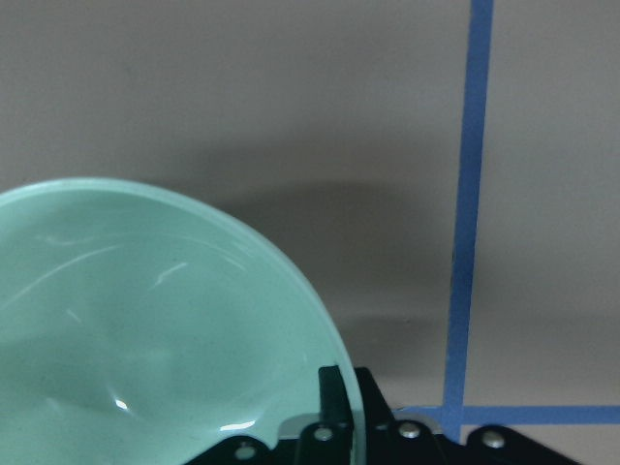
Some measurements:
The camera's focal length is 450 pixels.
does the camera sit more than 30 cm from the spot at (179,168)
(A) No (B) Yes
(A) No

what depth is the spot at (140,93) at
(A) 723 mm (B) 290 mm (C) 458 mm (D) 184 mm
(D) 184 mm

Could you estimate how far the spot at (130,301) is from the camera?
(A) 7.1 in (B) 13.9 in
(A) 7.1 in

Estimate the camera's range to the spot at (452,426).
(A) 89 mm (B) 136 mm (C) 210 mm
(C) 210 mm

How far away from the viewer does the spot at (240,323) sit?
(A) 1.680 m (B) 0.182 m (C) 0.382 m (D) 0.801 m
(B) 0.182 m

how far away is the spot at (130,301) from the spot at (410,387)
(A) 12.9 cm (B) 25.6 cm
(A) 12.9 cm

